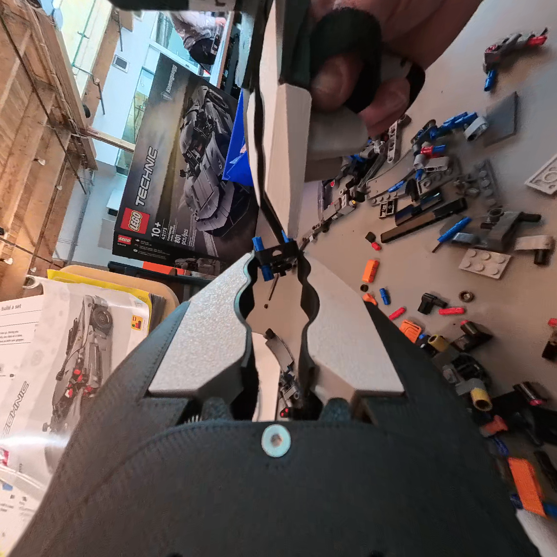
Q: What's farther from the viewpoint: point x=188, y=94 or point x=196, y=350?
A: Point x=188, y=94.
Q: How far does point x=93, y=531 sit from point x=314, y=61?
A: 163 millimetres.
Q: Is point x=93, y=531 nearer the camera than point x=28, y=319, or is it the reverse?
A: Point x=93, y=531.
